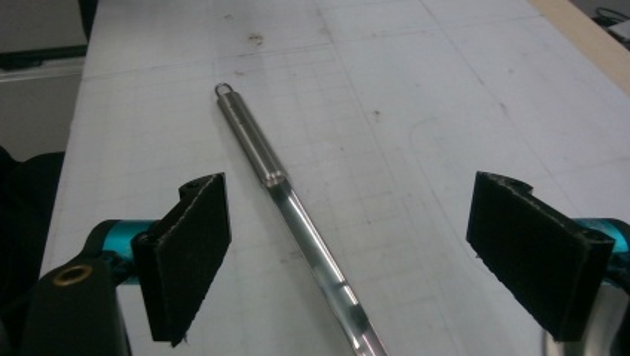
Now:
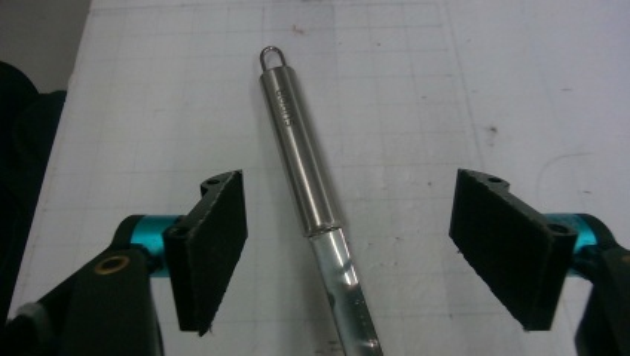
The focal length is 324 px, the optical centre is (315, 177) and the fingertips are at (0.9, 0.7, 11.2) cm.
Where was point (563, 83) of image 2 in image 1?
[415, 81]
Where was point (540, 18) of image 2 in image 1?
[395, 49]
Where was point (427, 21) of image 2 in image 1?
[325, 58]
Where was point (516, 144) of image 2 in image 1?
[392, 119]
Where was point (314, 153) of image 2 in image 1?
[261, 138]
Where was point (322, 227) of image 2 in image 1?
[270, 178]
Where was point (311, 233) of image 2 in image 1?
[264, 183]
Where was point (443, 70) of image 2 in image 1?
[340, 84]
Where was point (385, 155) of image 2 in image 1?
[309, 136]
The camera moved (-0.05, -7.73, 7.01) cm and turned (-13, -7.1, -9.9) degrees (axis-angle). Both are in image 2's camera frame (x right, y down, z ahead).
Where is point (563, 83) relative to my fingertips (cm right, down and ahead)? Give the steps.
In image 1: (415, 81)
Lens distortion: small
Without the rotation = (415, 81) rotated by (13, 7.1, 9.9) degrees = (498, 12)
Parallax in y = 12 − 83 = -71 px
Pixels from centre = 12 − 177 = -165 px
Depth = (focal length × move down − pixels from centre × move ahead) ÷ parallax = (324 × (-7.73) − (-165) × 7.01) ÷ (-71) = (-2504.52 − (-1156.65)) ÷ (-71) = -1347.87 ÷ (-71) = 19.0 cm
Right of the camera ≈ 14.8 cm
Down from the camera ≈ -5.5 cm
From the fingertips = (right, down, depth) − fingertips = (14.8, -5.5, 19.0) − (0.9, 0.7, 11.2) = (13.9, -6.2, 7.8) cm
If I closed now, would that point be between the fingertips? no
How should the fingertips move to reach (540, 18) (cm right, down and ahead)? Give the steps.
In image 1: (395, 49)
Lens distortion: small
Without the rotation = (395, 49) rotated by (13, 7.1, 9.9) degrees = (485, -31)
Parallax in x = 485 − 540 = -55 px
Pixels from centre = 485 − 315 = 170 px
Depth = (focal length × move right − pixels from centre × move ahead) ÷ parallax = (324 × (-0.05) − 170 × 7.01) ÷ (-55) = (-16.2 − 1191.7) ÷ (-55) = -1207.9 ÷ (-55) = 22.0 cm
Right of the camera ≈ 15.5 cm
Down from the camera ≈ -10.9 cm
From the fingertips = (right, down, depth) − fingertips = (15.5, -10.9, 22.0) − (0.9, 0.7, 11.2) = (14.6, -11.6, 10.8) cm
If I closed now, would that point be between the fingertips? no
